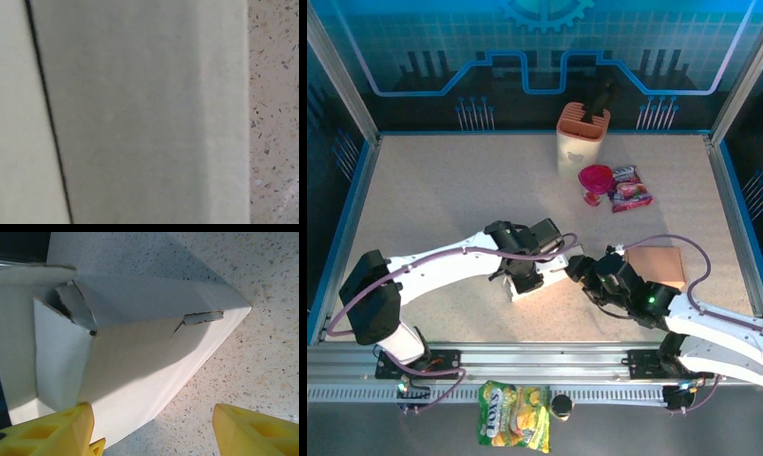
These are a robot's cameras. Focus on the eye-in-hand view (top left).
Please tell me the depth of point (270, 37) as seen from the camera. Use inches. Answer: 6.2 inches
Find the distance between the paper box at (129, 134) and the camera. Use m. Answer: 0.051 meters
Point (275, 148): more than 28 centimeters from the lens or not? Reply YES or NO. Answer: NO
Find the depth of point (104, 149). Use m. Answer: 0.052 meters
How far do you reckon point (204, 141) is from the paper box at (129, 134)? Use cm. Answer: 1.2 centimeters
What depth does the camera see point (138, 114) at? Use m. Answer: 0.051 meters
